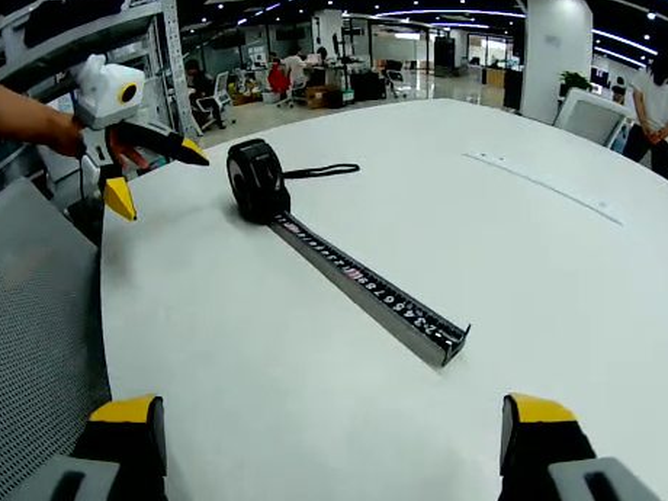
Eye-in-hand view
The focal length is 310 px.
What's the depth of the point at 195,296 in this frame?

0.252 meters

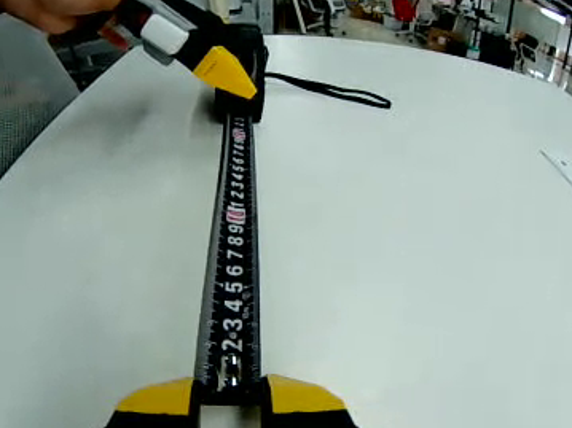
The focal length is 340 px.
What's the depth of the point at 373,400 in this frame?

0.124 meters

